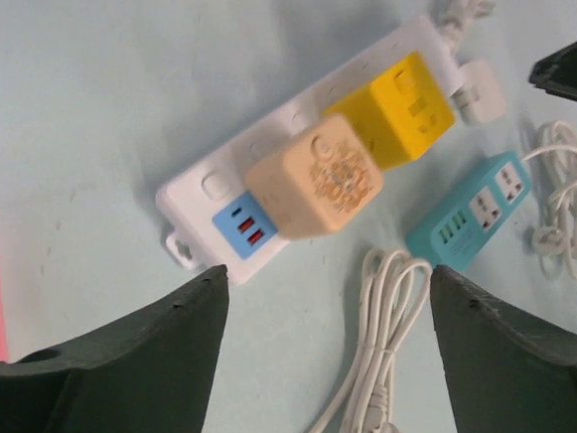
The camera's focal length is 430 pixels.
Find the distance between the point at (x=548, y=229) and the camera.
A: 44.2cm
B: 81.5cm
A

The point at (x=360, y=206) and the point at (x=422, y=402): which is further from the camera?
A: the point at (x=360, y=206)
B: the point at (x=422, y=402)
B

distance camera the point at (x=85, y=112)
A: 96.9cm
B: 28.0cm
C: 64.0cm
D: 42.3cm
B

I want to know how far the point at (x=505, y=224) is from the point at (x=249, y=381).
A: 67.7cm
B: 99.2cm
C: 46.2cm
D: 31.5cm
D

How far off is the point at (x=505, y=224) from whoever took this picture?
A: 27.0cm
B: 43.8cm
B

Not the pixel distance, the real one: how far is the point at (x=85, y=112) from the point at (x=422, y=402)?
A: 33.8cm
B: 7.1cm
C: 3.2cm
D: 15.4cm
A

